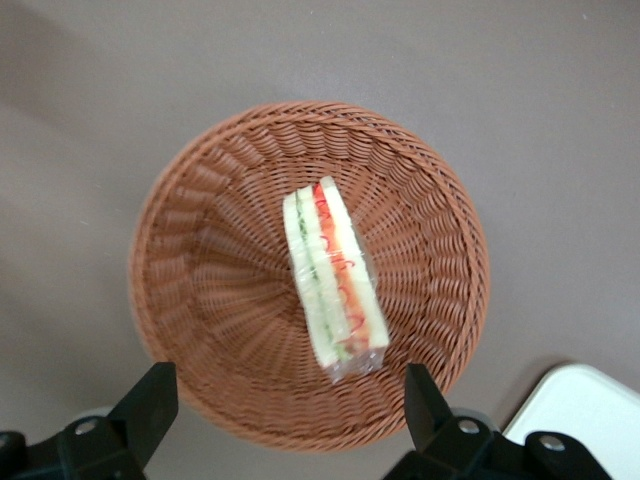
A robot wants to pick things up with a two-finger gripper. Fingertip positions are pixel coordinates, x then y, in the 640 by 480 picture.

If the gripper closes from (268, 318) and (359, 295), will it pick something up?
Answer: No

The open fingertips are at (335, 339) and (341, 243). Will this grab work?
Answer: No

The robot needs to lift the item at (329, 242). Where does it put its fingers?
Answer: [[294, 311], [383, 272]]

